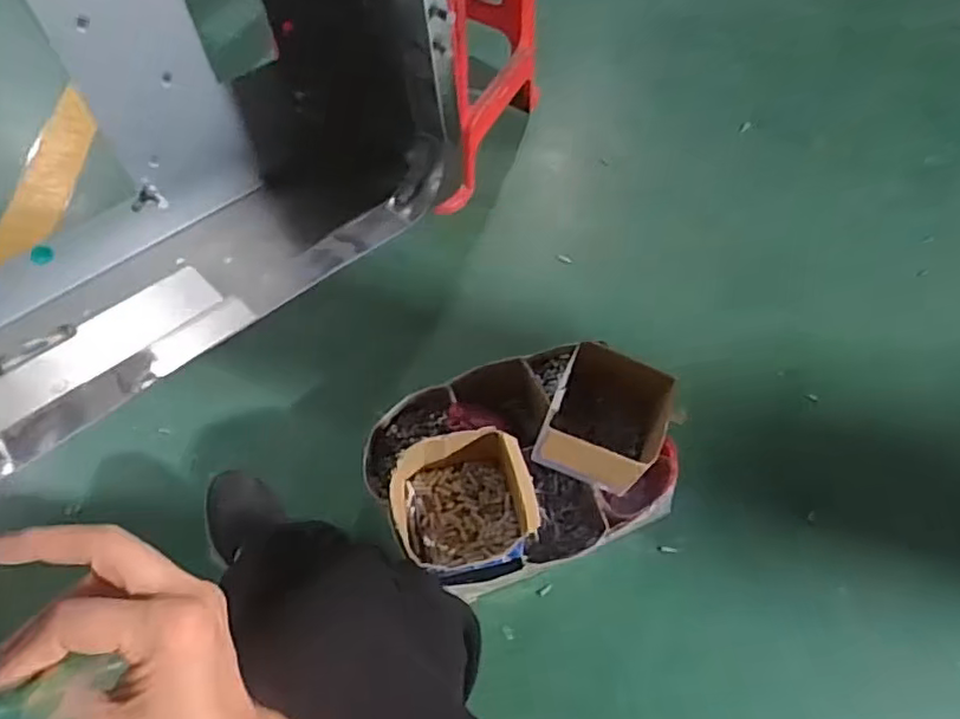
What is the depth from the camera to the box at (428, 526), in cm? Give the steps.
Edge pixels: (388, 500), (538, 500)
Physical size parallel to the image plane ≈ 18.0 cm
Apparent size = 538 - 388 = 150 px
Focal length ≈ 670 px
Depth = focal length × physical size / apparent size = 670 × 18.0 / 150 = 80.4 cm
